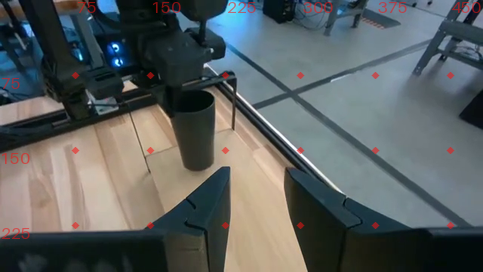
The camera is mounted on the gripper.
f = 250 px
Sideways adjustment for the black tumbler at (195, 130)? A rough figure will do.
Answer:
Left: 9 cm
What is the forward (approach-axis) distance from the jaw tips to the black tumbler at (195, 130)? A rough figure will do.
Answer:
28 cm
